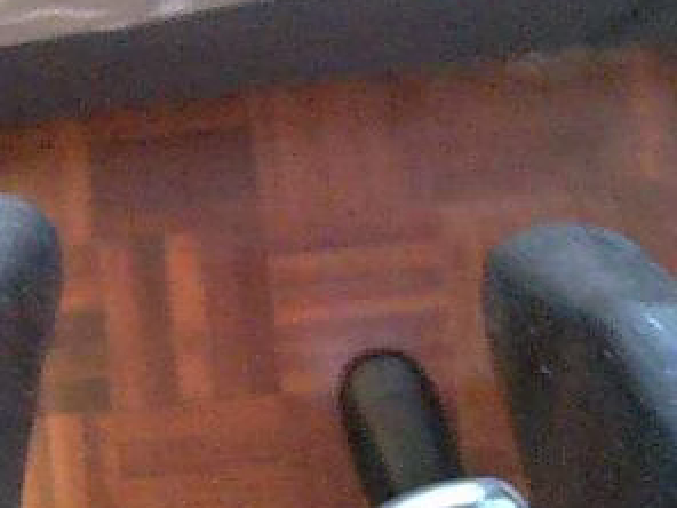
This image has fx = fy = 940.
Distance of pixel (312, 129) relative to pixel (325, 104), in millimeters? That's roughly 22 mm.
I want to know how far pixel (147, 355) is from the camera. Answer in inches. Somewhere near 27.8 in.
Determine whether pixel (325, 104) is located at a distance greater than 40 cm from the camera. yes
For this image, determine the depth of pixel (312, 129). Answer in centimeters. Around 71.8 cm.
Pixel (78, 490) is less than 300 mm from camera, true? no
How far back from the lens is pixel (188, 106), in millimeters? Its depth is about 709 mm.
